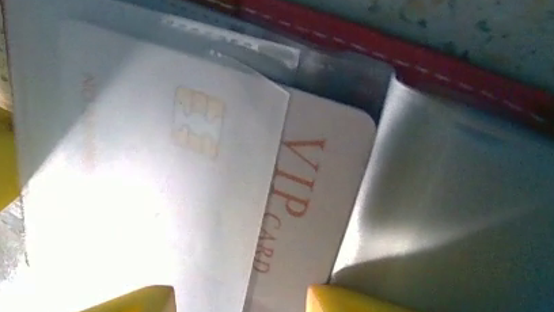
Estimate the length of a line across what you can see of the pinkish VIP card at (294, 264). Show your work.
Real size ≈ 1.4 cm
Edges: (254, 256), (329, 272)
Size in the image = √((329 - 254)² + (272 - 256)²) = 77 px
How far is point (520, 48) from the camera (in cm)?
6.5
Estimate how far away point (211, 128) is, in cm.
8.9
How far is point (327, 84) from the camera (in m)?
0.08
